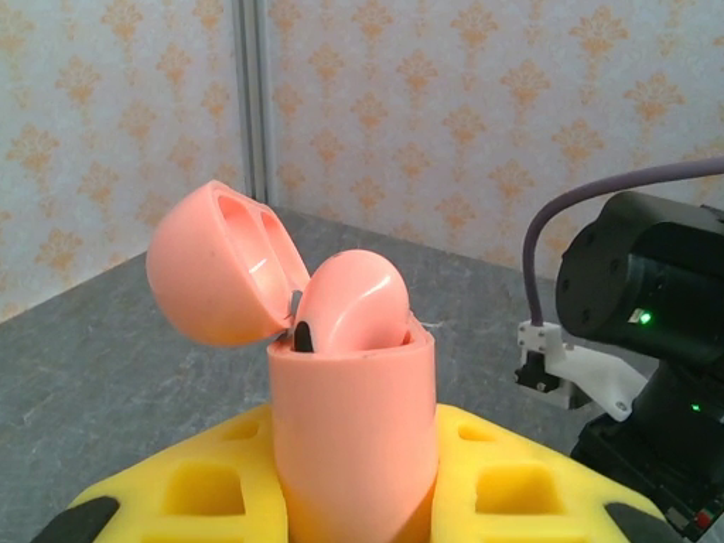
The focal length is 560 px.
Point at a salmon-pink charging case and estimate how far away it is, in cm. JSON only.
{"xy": [354, 430], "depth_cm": 6.1}
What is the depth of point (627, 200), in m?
0.251
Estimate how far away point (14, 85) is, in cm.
57.1
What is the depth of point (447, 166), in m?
0.759
